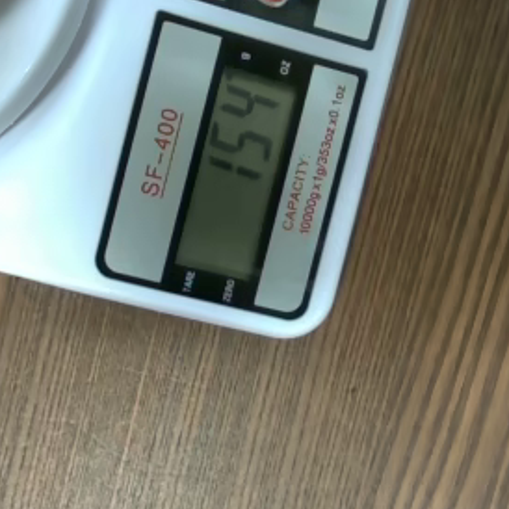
Q1. Is the display wider than a width of 10 mm? Return JSON.
A1. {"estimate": true}

Q2. Is the scale at pixel column 114, row 143 positioned on the right or on the left of the display, as seen in the image? Return JSON.
A2. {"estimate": "left"}

